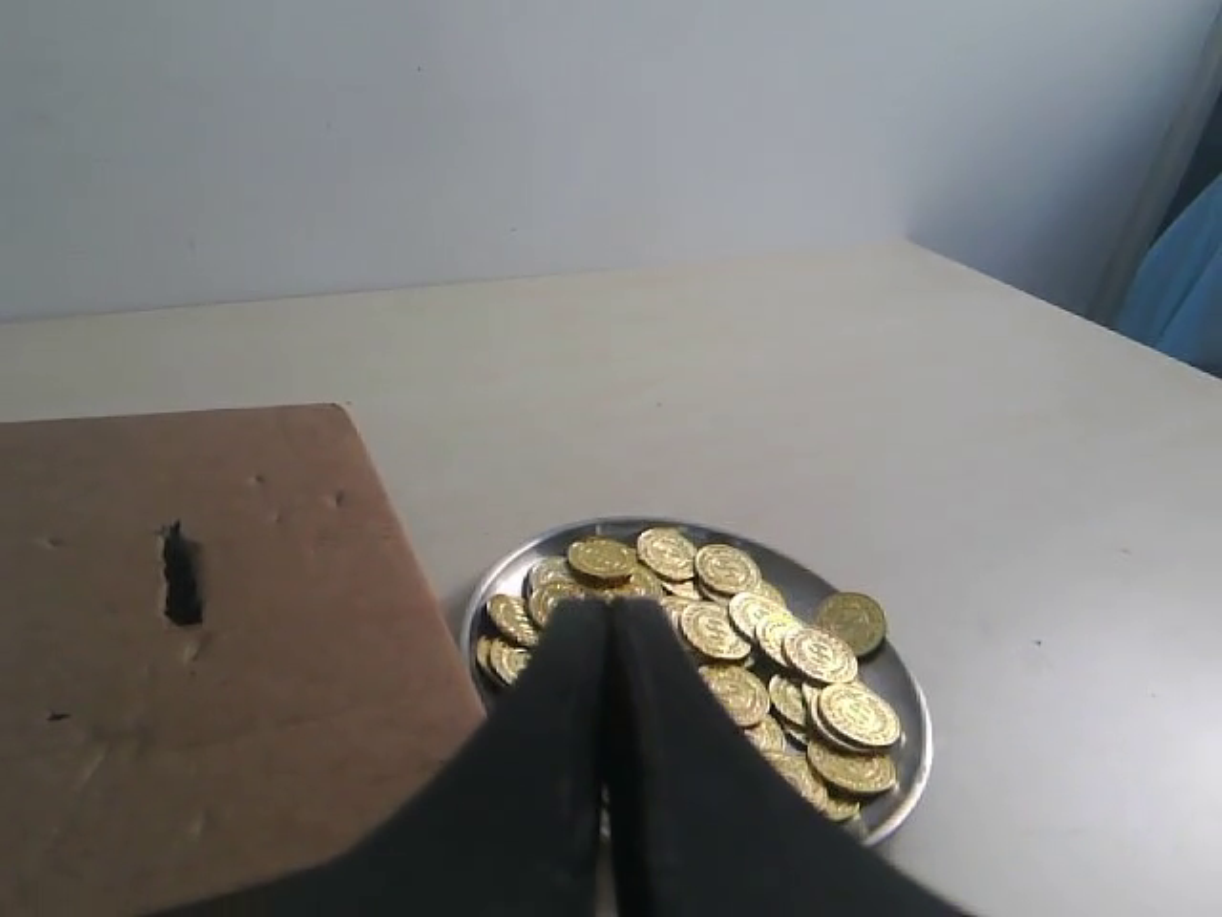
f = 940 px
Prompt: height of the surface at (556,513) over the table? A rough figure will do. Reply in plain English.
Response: Its height is 0 inches.

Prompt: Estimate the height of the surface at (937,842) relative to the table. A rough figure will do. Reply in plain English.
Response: It's 0 inches up.

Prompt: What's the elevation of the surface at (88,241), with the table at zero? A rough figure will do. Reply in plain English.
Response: Its height is 2 inches.

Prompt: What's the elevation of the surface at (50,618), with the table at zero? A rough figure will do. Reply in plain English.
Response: It's 4 inches up.

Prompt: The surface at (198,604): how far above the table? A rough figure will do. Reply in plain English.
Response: It's 4 inches up.

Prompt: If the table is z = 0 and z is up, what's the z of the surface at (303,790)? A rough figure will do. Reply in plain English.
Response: It's 4 inches up.

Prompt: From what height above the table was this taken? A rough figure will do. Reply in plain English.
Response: The camera is at 12 inches.

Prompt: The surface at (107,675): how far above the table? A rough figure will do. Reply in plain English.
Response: It's 4 inches up.

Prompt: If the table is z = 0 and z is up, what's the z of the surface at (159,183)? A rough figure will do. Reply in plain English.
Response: It's 3 inches up.

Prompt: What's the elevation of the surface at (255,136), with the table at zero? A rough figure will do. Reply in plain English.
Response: It's 5 inches up.

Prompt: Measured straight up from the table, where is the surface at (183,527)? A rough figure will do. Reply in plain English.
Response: It's 4 inches up.

